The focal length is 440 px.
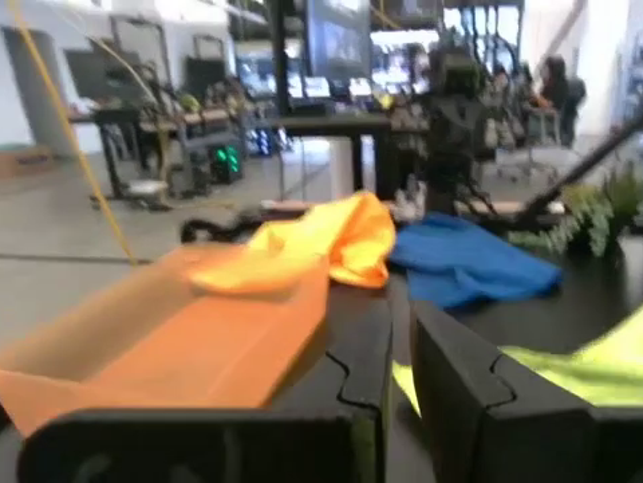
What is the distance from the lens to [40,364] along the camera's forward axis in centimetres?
37.3

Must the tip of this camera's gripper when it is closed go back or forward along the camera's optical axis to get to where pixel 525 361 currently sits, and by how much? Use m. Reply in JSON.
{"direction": "forward", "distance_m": 0.247}

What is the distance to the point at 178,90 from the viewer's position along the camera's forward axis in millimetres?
4985

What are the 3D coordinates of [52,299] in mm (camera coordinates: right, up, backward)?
(-1586, -348, -2712)

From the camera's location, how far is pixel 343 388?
63mm

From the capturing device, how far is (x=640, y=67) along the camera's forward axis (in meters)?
3.912

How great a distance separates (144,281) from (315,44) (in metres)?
1.067

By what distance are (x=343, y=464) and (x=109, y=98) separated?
17.263 feet

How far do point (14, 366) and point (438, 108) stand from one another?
1.622ft

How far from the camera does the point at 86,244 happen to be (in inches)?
142.55

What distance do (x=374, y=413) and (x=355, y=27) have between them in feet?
5.152

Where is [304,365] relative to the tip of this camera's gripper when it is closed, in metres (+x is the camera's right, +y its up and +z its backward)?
(-0.035, -0.093, -0.292)

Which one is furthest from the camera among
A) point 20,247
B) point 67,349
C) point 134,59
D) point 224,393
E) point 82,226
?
point 134,59

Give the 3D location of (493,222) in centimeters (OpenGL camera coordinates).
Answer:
(29.0, 3.3, -70.4)

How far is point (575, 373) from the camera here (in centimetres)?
33.2

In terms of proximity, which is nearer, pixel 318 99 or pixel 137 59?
pixel 318 99

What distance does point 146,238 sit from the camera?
365.7 cm

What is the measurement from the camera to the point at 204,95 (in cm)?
510.2

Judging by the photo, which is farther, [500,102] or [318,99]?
[318,99]

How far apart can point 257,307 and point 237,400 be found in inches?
7.76

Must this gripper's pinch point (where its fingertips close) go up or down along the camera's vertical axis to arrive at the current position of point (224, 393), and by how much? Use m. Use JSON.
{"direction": "down", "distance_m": 0.080}

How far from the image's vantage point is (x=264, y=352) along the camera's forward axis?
0.345 m

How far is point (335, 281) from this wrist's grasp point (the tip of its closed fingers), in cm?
45.8

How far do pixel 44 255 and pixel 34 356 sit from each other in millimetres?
3589

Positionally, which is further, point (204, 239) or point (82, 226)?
point (82, 226)

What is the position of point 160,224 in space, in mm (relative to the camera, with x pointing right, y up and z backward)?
(-1418, 147, -3991)

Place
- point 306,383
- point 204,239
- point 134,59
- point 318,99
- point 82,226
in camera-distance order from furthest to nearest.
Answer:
point 134,59 → point 82,226 → point 318,99 → point 204,239 → point 306,383
